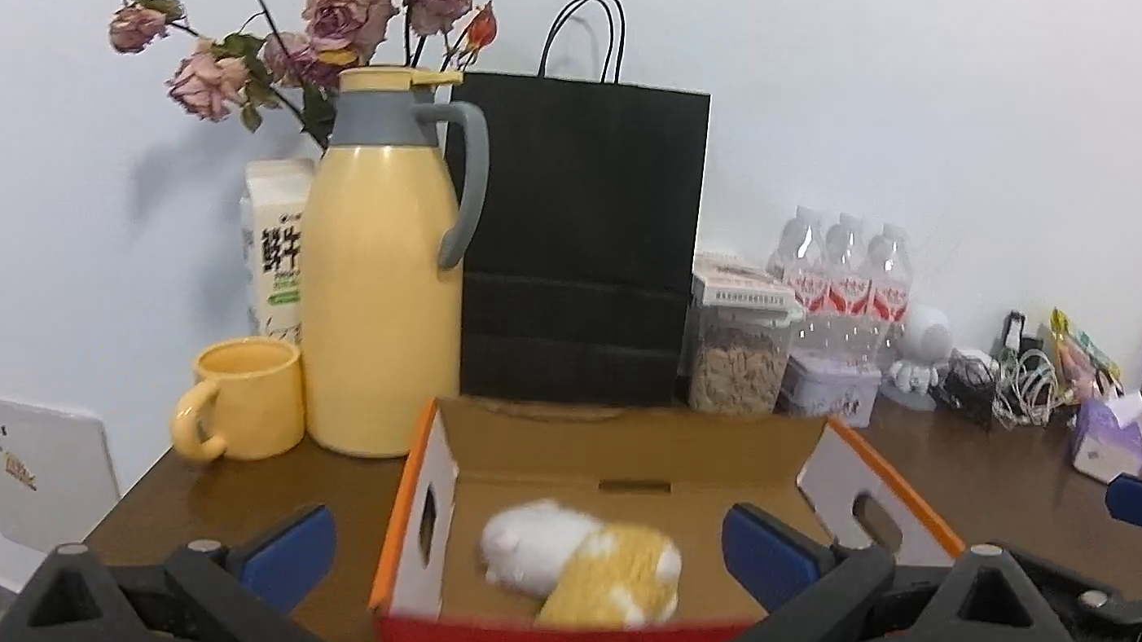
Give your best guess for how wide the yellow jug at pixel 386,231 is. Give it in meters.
0.129 meters.
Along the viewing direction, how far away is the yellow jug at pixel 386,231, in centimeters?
43.8 centimeters.
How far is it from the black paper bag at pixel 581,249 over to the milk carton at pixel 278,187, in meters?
0.297 meters.
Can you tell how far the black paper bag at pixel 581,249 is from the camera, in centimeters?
58.7 centimeters.
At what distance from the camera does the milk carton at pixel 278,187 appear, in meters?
0.514 meters.
